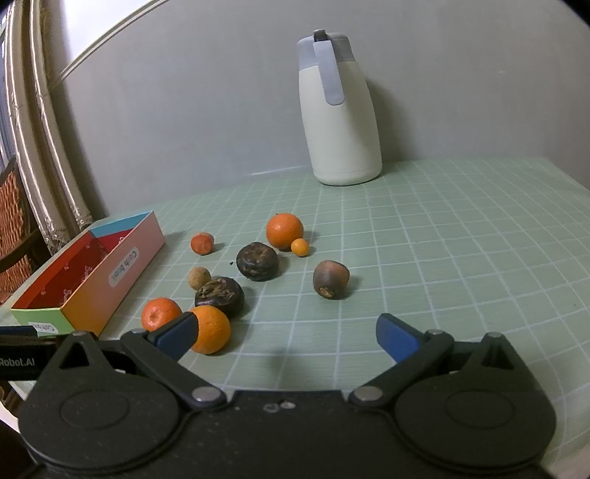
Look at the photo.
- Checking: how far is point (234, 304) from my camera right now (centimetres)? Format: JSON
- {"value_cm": 23}
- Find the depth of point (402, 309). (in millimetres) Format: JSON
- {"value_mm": 201}
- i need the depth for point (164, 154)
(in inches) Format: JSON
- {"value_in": 25}
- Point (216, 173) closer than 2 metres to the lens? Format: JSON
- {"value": true}
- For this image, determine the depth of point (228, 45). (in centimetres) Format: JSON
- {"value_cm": 47}
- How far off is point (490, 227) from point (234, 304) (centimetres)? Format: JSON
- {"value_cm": 30}
